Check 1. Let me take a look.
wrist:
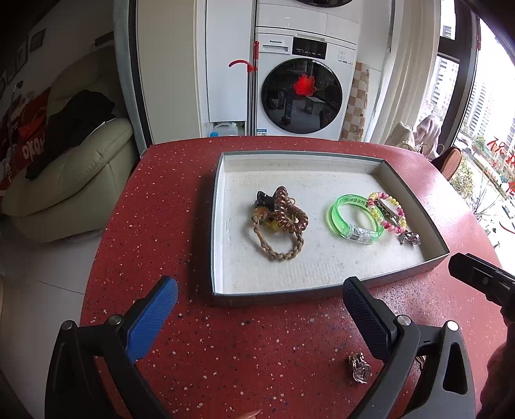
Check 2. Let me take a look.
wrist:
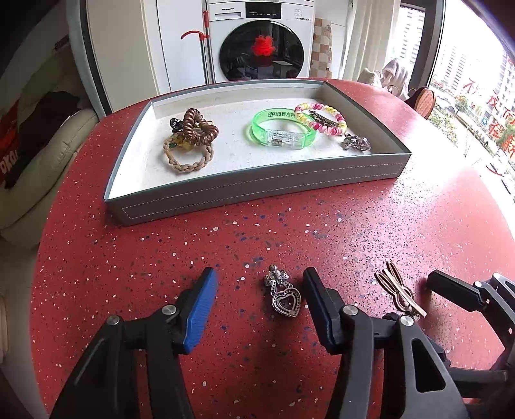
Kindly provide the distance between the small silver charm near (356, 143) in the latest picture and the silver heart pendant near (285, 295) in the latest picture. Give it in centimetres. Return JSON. {"value_cm": 18.4}
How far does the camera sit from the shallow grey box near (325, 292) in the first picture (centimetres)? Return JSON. {"value_cm": 15.7}
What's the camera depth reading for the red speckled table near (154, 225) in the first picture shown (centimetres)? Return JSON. {"value_cm": 23.1}
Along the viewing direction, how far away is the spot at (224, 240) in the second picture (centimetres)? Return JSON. {"value_cm": 14.3}
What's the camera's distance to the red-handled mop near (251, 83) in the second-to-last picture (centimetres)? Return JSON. {"value_cm": 76.9}
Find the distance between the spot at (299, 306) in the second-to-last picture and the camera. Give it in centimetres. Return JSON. {"value_cm": 17.3}
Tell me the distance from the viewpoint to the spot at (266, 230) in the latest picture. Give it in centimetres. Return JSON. {"value_cm": 14.8}
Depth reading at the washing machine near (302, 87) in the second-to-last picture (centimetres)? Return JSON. {"value_cm": 93.7}
